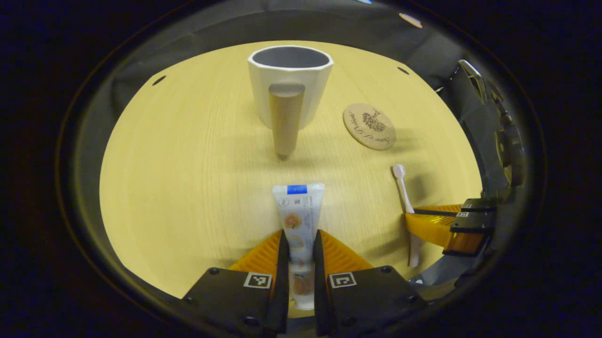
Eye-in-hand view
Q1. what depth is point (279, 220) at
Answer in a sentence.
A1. The camera depth at point (279, 220) is 160 mm.

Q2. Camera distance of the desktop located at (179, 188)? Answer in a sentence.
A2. The distance from the camera to the desktop located at (179, 188) comes out to 158 mm.

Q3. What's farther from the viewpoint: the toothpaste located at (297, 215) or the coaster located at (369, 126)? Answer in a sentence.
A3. Between the toothpaste located at (297, 215) and the coaster located at (369, 126), the greater distance from the camera belongs to the coaster.

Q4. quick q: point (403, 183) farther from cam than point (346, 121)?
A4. No

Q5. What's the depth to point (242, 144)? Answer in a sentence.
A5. The distance from the camera to point (242, 144) is 188 mm.

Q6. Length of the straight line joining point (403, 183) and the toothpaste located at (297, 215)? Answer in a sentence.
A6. As the crow flies, point (403, 183) to the toothpaste located at (297, 215) is 161 mm.

